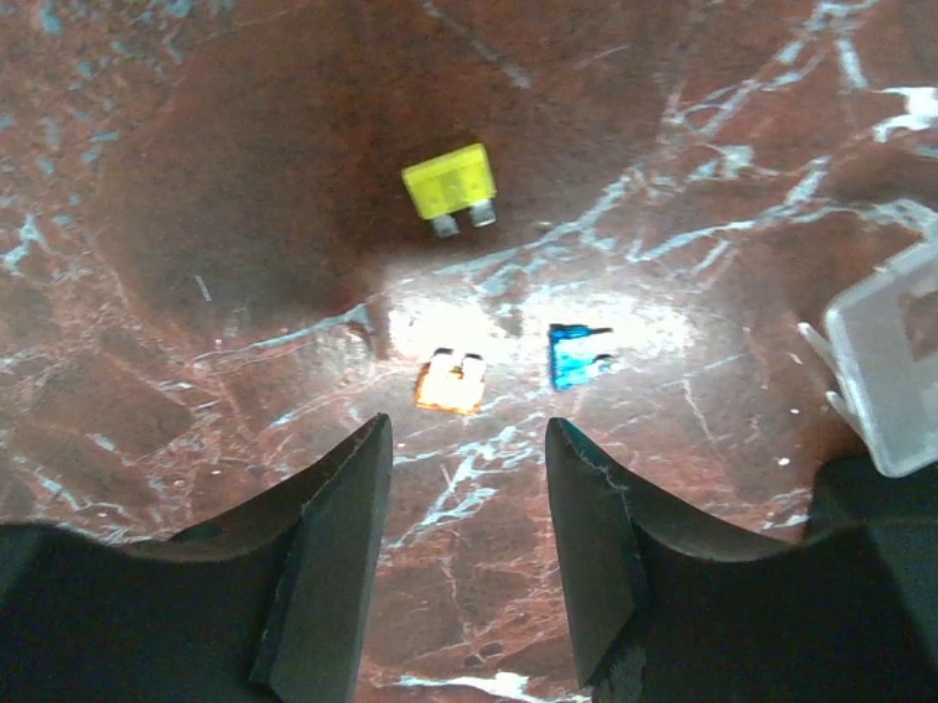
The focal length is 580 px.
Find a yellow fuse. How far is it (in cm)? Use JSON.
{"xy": [455, 182], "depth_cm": 13.3}
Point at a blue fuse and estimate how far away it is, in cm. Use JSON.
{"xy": [581, 358], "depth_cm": 16.8}
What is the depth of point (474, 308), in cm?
15.7
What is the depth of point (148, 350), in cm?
15.2
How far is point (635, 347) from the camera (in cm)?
17.1
